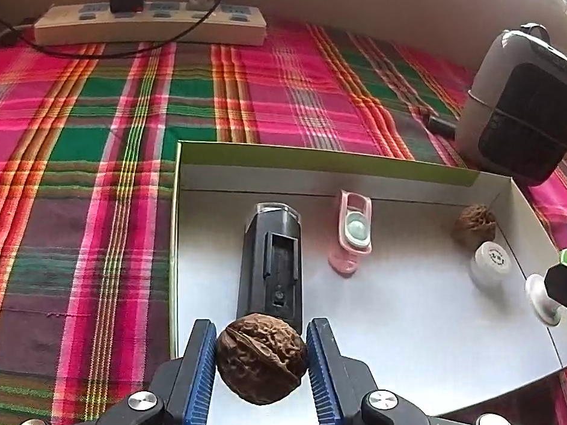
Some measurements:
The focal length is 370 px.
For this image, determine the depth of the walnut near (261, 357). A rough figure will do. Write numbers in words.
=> Four inches
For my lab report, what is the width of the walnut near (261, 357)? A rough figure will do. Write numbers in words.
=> One inch
